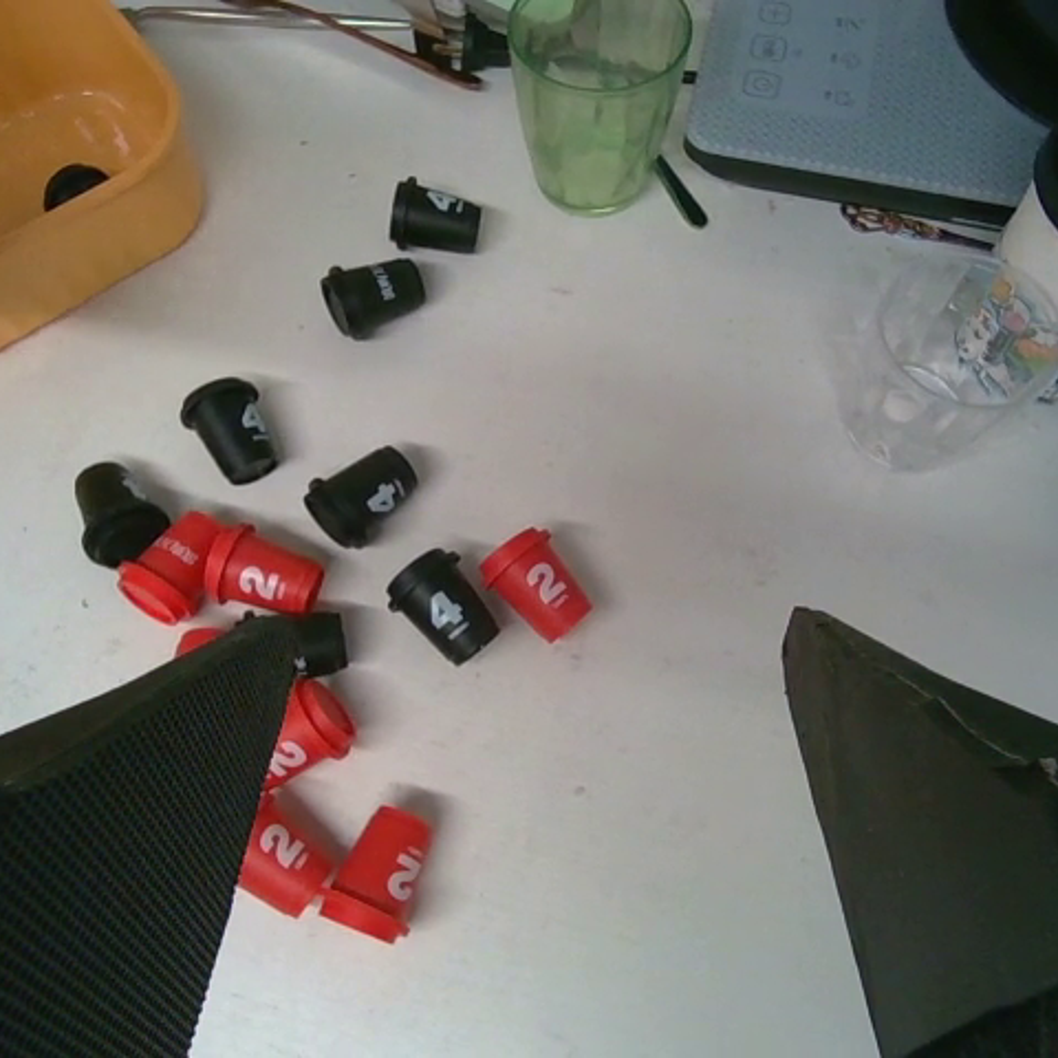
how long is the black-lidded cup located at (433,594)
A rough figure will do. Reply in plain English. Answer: The length of the black-lidded cup located at (433,594) is about 2 inches.
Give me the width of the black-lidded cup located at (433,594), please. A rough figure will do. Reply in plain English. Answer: A gripper closing on the black-lidded cup located at (433,594) needs an opening of about 1 inch.
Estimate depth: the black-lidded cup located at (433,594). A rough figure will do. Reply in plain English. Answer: The range from the camera to the black-lidded cup located at (433,594) is 14 inches.
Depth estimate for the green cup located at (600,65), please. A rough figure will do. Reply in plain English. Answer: The depth at the green cup located at (600,65) is 17 inches.
